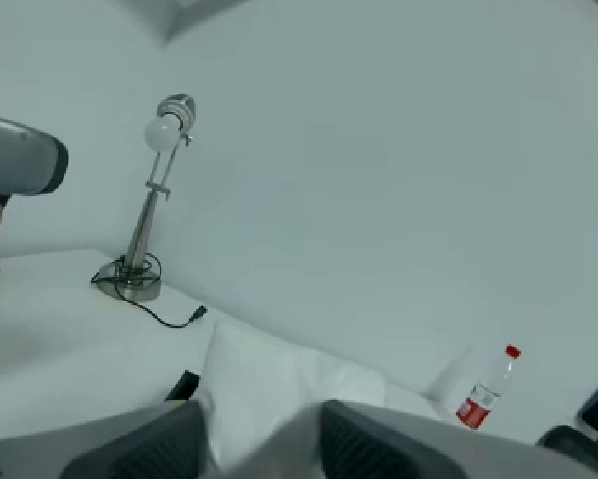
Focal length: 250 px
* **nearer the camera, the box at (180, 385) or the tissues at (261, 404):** the tissues
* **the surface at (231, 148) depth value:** 23.7in
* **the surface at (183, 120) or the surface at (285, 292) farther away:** the surface at (285, 292)
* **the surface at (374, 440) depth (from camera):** 2.6in
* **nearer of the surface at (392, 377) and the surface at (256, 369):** the surface at (256, 369)
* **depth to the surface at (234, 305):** 23.6in
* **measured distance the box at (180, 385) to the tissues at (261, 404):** 5.6in
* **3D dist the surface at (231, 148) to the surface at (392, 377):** 27.5in
